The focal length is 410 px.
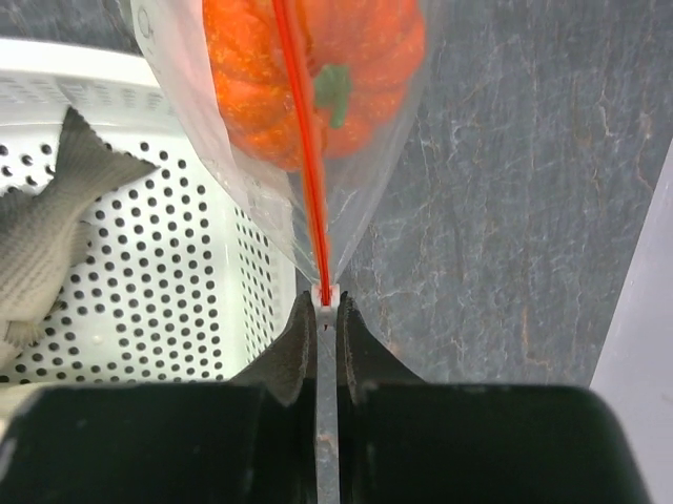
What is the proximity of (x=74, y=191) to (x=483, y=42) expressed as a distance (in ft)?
1.040

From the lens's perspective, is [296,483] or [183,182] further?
[183,182]

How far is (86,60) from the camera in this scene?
16.7 cm

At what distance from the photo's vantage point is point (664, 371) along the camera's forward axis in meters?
0.498

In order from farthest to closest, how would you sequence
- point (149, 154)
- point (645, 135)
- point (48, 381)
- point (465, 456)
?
point (645, 135) > point (48, 381) > point (149, 154) > point (465, 456)

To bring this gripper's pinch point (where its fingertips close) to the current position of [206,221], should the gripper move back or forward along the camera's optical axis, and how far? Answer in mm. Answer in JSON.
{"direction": "forward", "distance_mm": 143}

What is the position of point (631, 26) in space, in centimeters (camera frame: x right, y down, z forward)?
(27.8, -21.2, 38.2)

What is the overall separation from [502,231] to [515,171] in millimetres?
59

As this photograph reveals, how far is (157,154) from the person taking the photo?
0.862ft

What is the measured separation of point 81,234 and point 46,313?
0.053m

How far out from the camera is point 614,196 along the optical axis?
45.4 cm

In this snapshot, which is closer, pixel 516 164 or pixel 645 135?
pixel 516 164

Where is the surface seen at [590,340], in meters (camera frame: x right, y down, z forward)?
(0.333, 0.115, 0.531)

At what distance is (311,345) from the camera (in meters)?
0.100

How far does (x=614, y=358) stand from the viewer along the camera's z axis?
0.548m

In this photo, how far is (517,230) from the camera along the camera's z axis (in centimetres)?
41.4

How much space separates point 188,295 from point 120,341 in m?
0.058

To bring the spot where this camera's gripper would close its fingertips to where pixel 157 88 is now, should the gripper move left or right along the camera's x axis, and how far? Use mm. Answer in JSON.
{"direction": "left", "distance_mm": 77}

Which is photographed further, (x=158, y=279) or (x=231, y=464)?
(x=158, y=279)

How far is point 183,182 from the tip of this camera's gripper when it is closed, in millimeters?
176

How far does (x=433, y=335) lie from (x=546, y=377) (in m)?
0.212

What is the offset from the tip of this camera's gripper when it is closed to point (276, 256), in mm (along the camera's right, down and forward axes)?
(-31, -19, 84)

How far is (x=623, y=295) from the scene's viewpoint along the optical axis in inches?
20.60

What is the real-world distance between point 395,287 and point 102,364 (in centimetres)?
24.5

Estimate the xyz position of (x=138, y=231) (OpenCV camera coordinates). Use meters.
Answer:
(-0.132, -0.014, 0.274)

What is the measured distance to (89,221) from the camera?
0.260 m

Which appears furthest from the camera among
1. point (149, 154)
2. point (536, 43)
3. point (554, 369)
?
point (554, 369)
